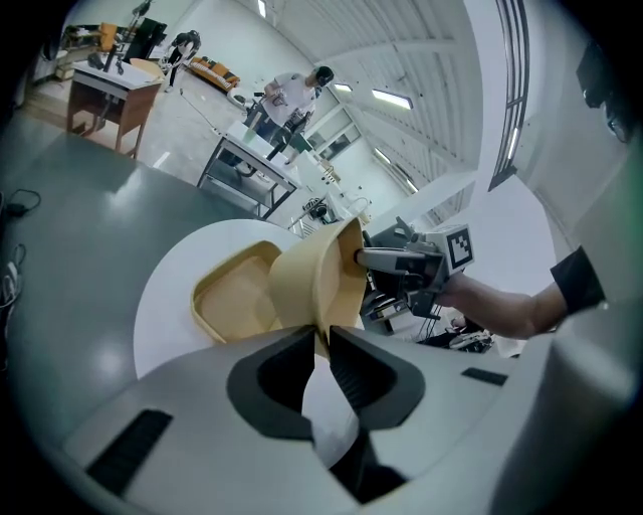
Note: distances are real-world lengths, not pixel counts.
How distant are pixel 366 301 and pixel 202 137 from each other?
2753 millimetres

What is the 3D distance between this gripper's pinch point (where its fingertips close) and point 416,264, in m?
0.158

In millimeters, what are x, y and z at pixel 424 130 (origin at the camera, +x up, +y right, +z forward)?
(2330, 1928, 2008)

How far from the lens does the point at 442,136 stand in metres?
1.683

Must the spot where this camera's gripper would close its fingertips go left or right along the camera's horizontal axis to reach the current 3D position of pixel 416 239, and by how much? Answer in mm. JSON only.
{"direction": "right", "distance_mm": 153}

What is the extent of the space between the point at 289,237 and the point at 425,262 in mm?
312

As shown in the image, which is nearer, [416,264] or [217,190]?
[416,264]

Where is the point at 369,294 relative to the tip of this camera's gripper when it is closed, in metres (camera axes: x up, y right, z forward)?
(-0.188, 0.297, 0.801)

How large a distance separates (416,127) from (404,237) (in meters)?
2.755

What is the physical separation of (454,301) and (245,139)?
1243mm

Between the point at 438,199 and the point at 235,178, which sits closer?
the point at 235,178

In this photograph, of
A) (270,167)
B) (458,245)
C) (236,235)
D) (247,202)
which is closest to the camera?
(458,245)

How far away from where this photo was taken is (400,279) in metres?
0.224

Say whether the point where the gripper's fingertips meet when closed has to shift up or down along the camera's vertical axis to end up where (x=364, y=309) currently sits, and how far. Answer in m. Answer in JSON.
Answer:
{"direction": "down", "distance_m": 0.308}

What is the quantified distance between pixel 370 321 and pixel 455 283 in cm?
200.5

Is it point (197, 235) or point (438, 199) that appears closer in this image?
point (197, 235)

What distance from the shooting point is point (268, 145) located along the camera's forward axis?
3.529ft

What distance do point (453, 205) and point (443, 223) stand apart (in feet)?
4.263

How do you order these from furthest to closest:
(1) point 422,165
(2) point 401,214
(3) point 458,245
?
(1) point 422,165 → (2) point 401,214 → (3) point 458,245

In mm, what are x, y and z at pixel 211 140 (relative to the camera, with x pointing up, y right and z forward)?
(1648, -1554, 1577)

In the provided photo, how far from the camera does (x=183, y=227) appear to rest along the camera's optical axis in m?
0.705

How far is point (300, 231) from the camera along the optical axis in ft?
6.443

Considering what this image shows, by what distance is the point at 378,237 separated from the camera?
1425mm

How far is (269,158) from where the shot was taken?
92.3 cm

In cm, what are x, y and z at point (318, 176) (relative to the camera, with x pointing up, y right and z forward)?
(193.0, -3.7, 345.8)

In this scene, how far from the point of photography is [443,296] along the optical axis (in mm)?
200

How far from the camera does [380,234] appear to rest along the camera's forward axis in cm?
142.6
